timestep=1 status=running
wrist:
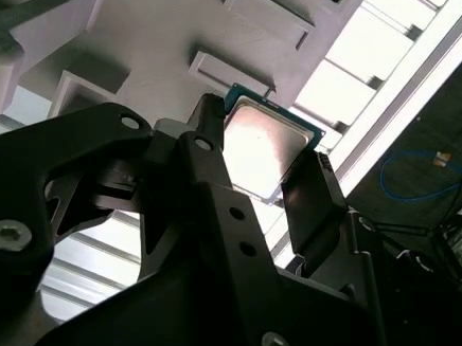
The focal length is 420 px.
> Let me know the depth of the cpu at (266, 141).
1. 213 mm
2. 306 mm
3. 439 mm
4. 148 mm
4
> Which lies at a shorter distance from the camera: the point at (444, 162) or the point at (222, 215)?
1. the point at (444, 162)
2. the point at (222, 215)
2
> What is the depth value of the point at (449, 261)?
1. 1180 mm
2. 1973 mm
1
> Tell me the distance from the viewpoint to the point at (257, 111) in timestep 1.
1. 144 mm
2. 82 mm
1
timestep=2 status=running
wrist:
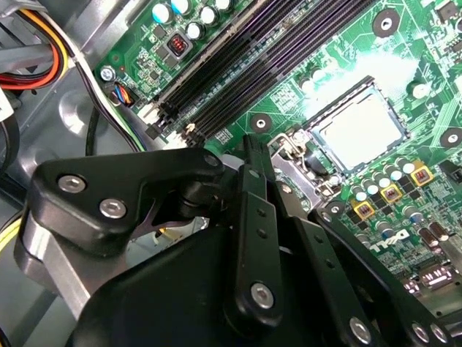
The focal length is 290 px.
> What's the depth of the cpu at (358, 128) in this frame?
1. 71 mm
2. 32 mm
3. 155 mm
3
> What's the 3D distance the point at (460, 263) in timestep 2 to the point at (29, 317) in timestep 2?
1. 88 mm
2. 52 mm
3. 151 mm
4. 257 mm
4
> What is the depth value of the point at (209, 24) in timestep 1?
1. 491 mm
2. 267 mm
2
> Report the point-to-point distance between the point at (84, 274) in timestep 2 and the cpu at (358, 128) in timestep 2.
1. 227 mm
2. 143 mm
2
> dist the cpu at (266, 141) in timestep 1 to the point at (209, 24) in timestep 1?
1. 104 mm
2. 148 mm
2
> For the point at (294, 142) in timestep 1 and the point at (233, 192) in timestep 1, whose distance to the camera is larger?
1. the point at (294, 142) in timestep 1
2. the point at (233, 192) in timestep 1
1
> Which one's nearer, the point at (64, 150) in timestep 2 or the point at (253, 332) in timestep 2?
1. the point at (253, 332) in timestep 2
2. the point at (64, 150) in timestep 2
1
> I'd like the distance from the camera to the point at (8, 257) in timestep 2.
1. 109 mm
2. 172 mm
2
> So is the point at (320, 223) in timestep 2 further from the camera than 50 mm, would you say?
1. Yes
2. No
1
